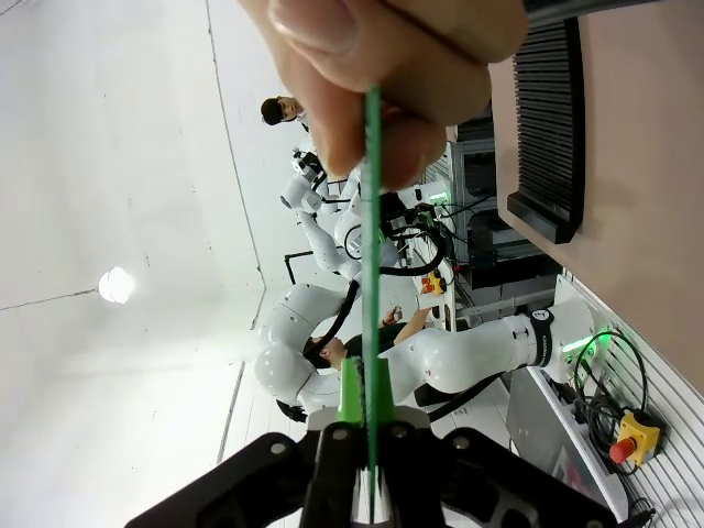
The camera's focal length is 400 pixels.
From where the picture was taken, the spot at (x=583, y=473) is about 0.71 m away.
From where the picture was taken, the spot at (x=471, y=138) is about 1.66 m away.
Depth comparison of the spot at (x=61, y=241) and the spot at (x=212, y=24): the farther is the spot at (x=61, y=241).
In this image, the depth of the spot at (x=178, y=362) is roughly 4.21 m.
